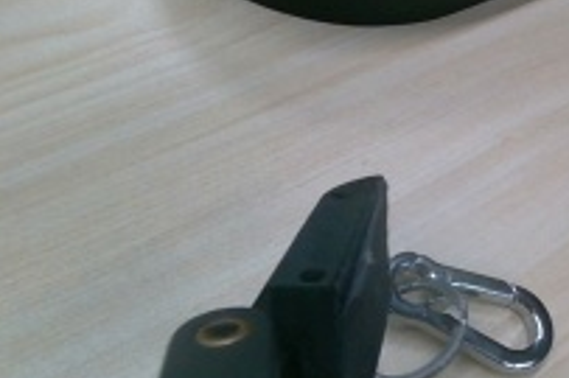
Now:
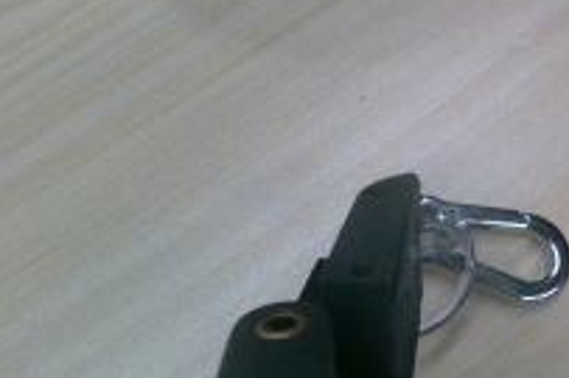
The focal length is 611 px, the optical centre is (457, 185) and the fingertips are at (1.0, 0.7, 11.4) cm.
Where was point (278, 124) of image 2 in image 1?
[283, 175]
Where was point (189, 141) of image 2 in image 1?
[193, 178]
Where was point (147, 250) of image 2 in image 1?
[132, 276]
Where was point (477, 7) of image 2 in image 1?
[478, 98]
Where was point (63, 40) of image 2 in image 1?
[85, 71]
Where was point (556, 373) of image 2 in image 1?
out of view
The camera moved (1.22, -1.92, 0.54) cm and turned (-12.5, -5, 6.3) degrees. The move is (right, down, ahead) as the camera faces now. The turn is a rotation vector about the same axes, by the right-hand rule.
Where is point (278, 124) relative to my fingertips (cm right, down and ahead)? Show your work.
Same point in image 1: (283, 175)
Lens distortion: small
Corrected for the turn = (283, 175) rotated by (12.5, 5, -6.3) degrees = (329, 57)
Disparity in y = 57 - 124 = -67 px
Pixels from centre = 57 - 185 = -128 px
Depth = (focal length * move down - pixels from centre * move ahead) / disparity = (611 * (-1.92) - (-128) * 0.54) / (-67) = (-1173.12 - (-69.12)) / (-67) = -1104 / (-67) = 16.5 cm
Right of the camera = (x - centre x) * depth / focal length = (278 - 457) * 16.5 / 611 = -4.8 cm
Down from the camera = (y - centre y) * depth / focal length = (124 - 185) * 16.5 / 611 = -1.6 cm
Offset = (right, down, depth) - fingertips = (-4.8, -1.6, 16.5) - (1.0, 0.7, 11.4) = (-5.8, -2.3, 5.1) cm
Is that point where the fingertips would close? no
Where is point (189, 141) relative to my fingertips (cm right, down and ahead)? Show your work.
Same point in image 1: (193, 178)
Lens distortion: small
Corrected for the turn = (193, 178) rotated by (12.5, 5, -6.3) degrees = (243, 71)
Disparity in y = 71 - 141 = -70 px
Pixels from centre = 71 - 185 = -114 px
Depth = (focal length * move down - pixels from centre * move ahead) / disparity = (611 * (-1.92) - (-114) * 0.54) / (-70) = (-1173.12 - (-61.56)) / (-70) = -1111.56 / (-70) = 15.9 cm
Right of the camera = (x - centre x) * depth / focal length = (189 - 457) * 15.9 / 611 = -7.0 cm
Down from the camera = (y - centre y) * depth / focal length = (141 - 185) * 15.9 / 611 = -1.1 cm
Offset = (right, down, depth) - fingertips = (-7.0, -1.1, 15.9) - (1.0, 0.7, 11.4) = (-8.0, -1.8, 4.5) cm
Is that point where the fingertips would close? no
